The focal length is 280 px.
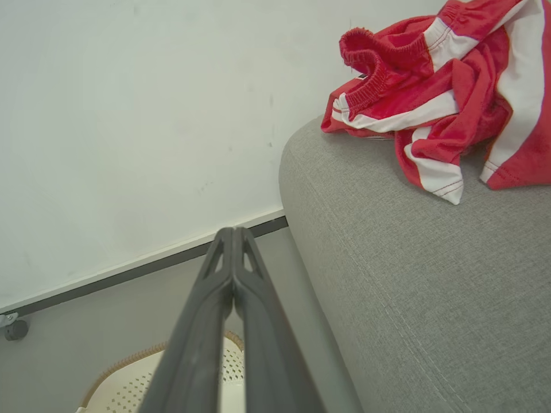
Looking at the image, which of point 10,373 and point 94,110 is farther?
point 10,373

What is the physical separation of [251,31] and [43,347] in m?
0.960

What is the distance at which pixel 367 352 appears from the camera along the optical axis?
24.6 cm

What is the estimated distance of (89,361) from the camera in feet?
2.015

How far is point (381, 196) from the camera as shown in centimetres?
29.4

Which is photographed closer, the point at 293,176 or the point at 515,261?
the point at 515,261

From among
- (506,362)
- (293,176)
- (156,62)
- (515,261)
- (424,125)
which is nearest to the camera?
(506,362)

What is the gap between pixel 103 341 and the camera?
0.654 m

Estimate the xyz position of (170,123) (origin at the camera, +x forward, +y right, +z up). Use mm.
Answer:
(592, -225, 181)

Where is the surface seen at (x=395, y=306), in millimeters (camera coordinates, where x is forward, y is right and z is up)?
(229, 97, -81)

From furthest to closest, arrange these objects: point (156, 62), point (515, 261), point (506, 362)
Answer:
1. point (156, 62)
2. point (515, 261)
3. point (506, 362)

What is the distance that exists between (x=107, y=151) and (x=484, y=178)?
659 millimetres

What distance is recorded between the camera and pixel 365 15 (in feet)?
1.829

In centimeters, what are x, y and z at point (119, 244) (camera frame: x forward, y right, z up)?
(72.7, -43.4, -10.5)

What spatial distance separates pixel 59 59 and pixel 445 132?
25.07 inches

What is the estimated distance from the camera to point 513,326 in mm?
176

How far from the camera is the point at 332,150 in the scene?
391 millimetres

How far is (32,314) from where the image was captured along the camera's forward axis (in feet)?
2.603

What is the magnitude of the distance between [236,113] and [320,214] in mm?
363

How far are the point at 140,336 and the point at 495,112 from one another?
76.3cm

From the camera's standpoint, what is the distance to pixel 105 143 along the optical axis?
0.585 metres

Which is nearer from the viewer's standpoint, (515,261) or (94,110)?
(515,261)
